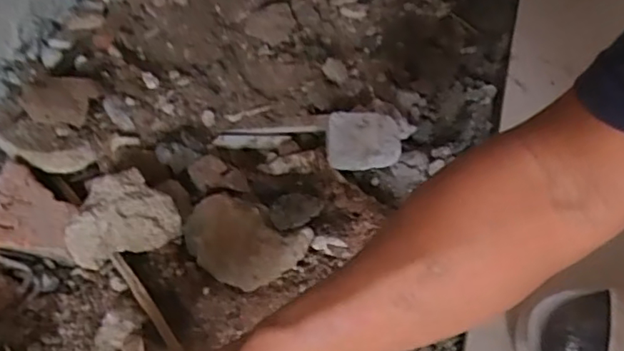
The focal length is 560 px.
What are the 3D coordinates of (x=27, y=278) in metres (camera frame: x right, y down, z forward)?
(-0.248, 0.090, 0.490)

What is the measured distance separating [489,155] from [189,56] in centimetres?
44.8

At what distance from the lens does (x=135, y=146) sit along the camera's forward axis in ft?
1.819

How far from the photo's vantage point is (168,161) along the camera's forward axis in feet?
1.797

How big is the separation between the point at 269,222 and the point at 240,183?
6.0 cm

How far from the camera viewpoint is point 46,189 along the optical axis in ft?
1.694

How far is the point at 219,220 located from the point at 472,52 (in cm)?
39.9

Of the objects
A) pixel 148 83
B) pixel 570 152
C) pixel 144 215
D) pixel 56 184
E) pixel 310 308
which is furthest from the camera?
pixel 148 83

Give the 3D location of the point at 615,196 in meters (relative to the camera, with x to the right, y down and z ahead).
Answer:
(0.147, 0.010, 0.271)

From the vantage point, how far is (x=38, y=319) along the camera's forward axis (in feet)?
1.579

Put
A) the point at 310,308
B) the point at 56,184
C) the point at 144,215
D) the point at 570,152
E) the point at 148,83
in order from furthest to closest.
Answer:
the point at 148,83, the point at 56,184, the point at 144,215, the point at 310,308, the point at 570,152

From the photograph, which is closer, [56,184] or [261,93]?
[56,184]

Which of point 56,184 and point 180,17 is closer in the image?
point 56,184

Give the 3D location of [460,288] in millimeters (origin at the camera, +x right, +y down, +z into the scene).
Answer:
(79, 60, 299)

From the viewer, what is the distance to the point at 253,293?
1.626ft

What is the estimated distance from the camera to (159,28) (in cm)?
67.9

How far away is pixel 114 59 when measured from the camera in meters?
0.612

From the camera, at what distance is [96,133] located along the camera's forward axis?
0.567 meters

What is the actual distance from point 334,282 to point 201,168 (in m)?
0.270

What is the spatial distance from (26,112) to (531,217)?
480 millimetres

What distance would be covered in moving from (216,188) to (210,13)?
28.2 cm

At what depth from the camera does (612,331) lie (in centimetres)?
42.1

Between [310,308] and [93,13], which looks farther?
[93,13]
